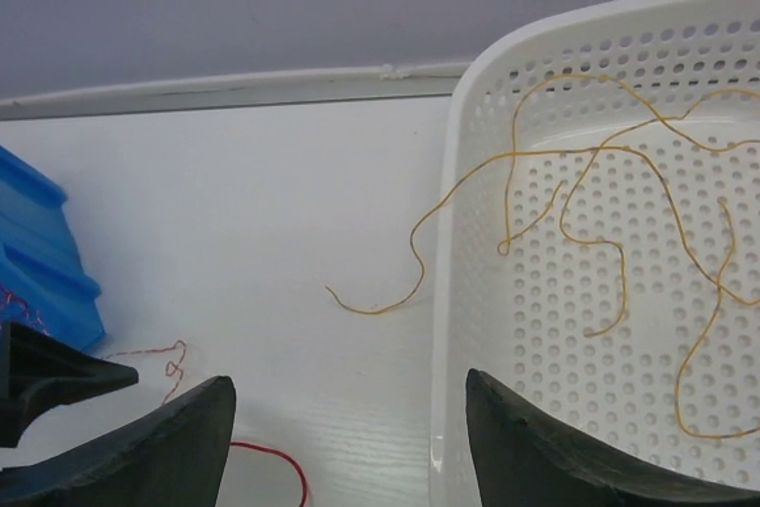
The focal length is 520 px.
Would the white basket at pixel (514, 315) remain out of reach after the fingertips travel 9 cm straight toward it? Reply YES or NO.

YES

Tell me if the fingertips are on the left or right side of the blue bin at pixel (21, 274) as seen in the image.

right

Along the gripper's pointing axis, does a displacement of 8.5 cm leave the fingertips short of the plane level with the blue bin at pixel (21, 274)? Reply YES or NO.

YES

